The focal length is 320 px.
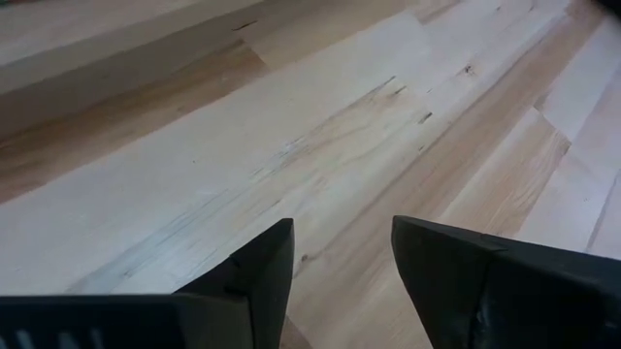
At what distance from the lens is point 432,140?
0.208m

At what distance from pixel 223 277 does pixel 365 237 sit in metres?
0.111

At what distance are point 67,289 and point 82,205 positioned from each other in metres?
0.034

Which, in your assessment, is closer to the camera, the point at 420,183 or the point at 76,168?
the point at 76,168

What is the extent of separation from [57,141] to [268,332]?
0.135 meters

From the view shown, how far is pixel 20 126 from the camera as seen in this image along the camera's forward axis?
0.442 feet

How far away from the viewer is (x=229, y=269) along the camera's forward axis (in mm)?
67

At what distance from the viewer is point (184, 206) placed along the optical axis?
5.72 inches

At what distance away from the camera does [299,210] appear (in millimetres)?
160

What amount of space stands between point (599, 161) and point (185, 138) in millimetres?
310

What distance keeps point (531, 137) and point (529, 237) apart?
0.289ft

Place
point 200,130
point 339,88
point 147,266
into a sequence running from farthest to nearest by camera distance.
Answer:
point 339,88 > point 200,130 > point 147,266

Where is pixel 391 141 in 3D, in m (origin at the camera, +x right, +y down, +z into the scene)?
(0.049, -0.023, 0.197)

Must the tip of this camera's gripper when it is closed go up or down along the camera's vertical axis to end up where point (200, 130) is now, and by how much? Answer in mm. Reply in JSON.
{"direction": "up", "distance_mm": 43}

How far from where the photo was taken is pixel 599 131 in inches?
10.67

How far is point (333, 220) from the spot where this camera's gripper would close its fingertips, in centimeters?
5.4

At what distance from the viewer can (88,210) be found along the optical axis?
0.133 meters

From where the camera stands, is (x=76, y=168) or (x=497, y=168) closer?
(x=76, y=168)

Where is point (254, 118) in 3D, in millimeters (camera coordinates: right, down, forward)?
(-32, -33, 175)

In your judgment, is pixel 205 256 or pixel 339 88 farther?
pixel 339 88

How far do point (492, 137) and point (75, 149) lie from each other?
253mm

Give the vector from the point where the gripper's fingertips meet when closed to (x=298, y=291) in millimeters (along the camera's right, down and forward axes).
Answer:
(-17, 33, 34)

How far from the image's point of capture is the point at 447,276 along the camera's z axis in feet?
0.223

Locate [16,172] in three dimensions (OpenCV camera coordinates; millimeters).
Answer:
(-124, -2, 130)

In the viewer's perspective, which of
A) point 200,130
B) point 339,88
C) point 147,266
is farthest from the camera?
point 339,88

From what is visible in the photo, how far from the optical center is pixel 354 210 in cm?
16.9

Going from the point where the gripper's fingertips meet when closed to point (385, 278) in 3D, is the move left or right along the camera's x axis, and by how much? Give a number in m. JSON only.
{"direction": "right", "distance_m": 0.027}
